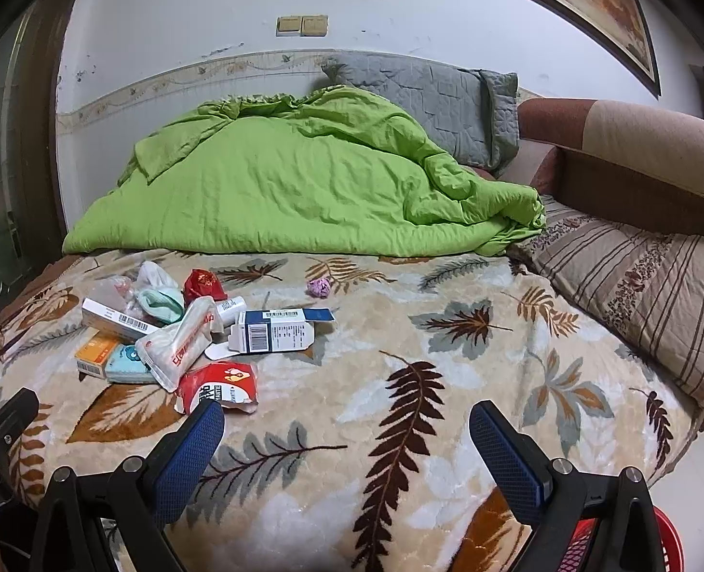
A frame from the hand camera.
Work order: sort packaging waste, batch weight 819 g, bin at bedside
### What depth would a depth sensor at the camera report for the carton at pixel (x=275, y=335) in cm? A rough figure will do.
31cm

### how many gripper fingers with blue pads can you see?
Two

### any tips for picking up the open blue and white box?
Grip it lightly by its sides so the thin cardboard doesn't get crushed.

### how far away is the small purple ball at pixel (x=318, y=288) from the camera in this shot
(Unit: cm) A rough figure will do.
43cm

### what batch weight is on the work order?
819 g

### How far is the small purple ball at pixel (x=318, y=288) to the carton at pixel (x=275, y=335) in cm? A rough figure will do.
13cm

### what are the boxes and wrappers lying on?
They're on a beige, leaf-patterned blanket spread over a bed or similar soft surface.

